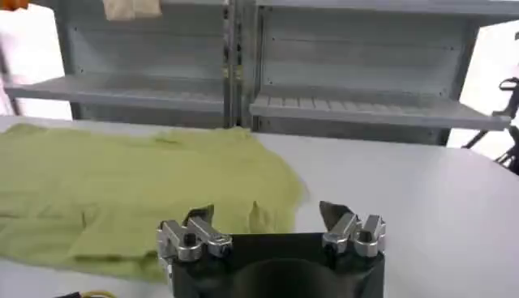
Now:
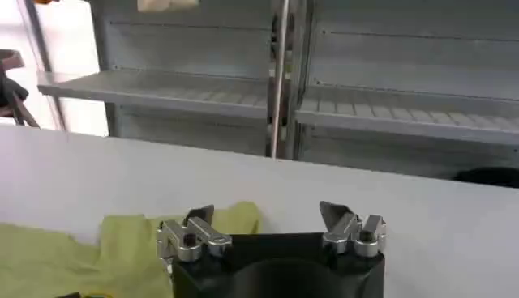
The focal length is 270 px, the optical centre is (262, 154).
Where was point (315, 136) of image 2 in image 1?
[271, 129]
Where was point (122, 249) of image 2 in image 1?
[118, 178]
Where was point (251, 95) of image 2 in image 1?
[212, 93]
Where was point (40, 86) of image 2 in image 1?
[7, 88]
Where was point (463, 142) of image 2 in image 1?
[391, 129]
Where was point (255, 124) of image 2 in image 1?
[216, 121]
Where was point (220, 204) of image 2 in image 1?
[183, 156]
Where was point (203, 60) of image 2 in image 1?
[166, 64]
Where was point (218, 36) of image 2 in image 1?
[179, 41]
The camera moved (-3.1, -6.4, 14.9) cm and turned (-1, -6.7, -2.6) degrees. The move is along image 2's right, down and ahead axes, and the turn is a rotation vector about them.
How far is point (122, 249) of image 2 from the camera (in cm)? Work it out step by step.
Same point in image 1: (118, 178)
Lens distortion: small
With the camera's turn undone = (118, 178) rotated by (1, 6.7, 2.6) degrees = (156, 167)
Disparity in y = 167 - 249 = -82 px
Pixels from centre = 167 - 154 = 13 px
Depth = (focal length * move down - pixels from centre * move ahead) / disparity = (270 * (-6.4) - 13 * 14.9) / (-82) = (-1728 - 193.7) / (-82) = -1921.7 / (-82) = 23.4 cm
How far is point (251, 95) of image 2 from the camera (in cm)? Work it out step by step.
Same point in image 1: (212, 93)
Lens distortion: small
With the camera's turn undone = (212, 93) rotated by (1, 6.7, 2.6) degrees = (247, 87)
Disparity in y = 87 - 95 = -8 px, too small to triangulate
Depth: about 99.8 cm
